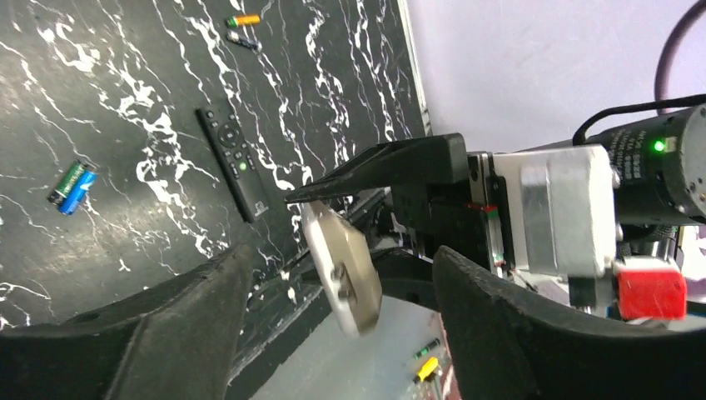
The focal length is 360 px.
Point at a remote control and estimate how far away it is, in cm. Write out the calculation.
Location: (219, 124)
Edge pixels: (211, 105), (261, 215)
Apparent size = sqrt((261 - 211)^2 + (215 - 105)^2) = 121 px
Real size: about 14.5 cm
Depth = focal length * real size / apparent size = 360 * 14.5 / 121 = 43.1 cm
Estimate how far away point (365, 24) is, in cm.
59.7
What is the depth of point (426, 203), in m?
0.22
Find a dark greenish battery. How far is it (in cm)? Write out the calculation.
Location: (65, 185)
Edge pixels: (52, 203), (81, 163)
Apparent size = sqrt((81 - 52)^2 + (203 - 163)^2) = 49 px
Real size: about 4.1 cm
Depth = focal length * real size / apparent size = 360 * 4.1 / 49 = 30.1 cm
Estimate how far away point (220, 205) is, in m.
0.44
